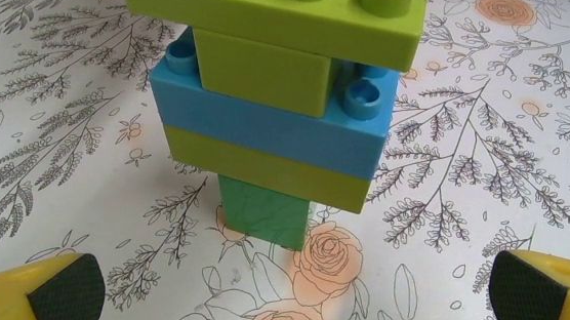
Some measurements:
Is the lime green lego brick at (298, 180) displaced by more than 2 cm from the gripper's pointing axis? Answer in JSON.
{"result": false}
Does moving the gripper forward 4.4 cm result in the fingertips passing the lime green lego brick at (298, 180)? Answer in JSON.
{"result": true}
